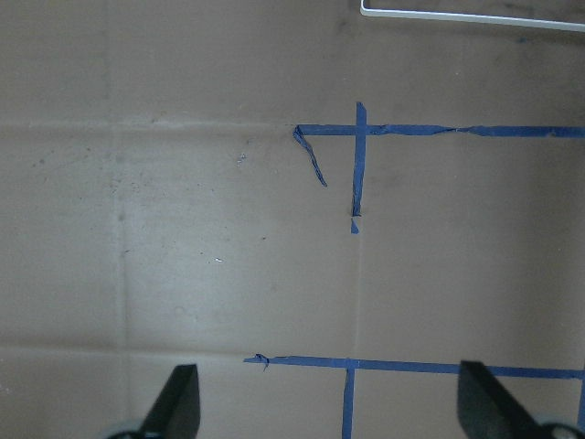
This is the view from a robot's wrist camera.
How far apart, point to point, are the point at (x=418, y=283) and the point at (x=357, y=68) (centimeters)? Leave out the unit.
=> 22.2
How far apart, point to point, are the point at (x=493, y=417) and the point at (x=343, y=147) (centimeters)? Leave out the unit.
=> 32.4
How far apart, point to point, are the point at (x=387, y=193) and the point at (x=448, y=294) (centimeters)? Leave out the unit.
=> 12.2
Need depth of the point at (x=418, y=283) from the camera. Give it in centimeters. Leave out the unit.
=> 43.1
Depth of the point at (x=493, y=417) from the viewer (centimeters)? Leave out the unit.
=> 12.0
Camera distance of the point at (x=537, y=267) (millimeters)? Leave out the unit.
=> 420
